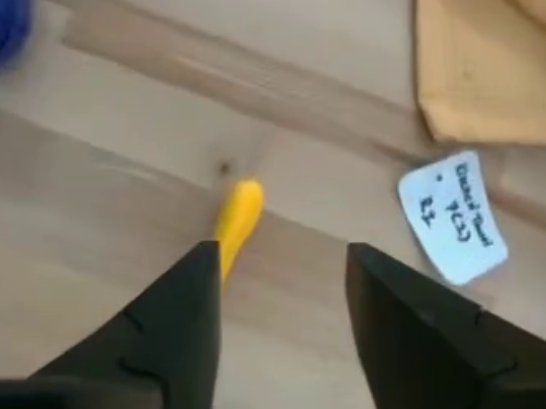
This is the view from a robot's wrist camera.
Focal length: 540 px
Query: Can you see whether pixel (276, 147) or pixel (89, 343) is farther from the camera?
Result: Pixel (276, 147), I'd say.
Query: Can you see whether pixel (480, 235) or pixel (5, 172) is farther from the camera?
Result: Pixel (480, 235), I'd say.
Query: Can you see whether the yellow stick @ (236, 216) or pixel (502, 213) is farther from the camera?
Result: Pixel (502, 213), I'd say.
